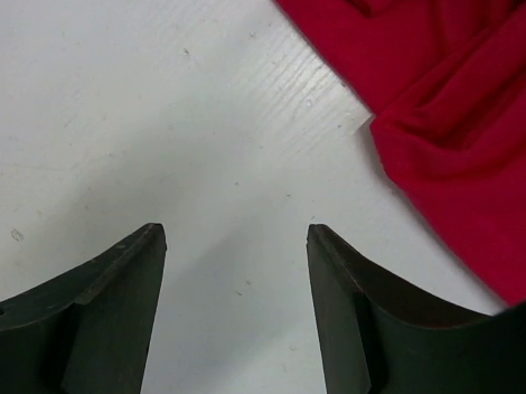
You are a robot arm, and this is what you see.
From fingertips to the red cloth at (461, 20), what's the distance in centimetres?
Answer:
15.9 centimetres
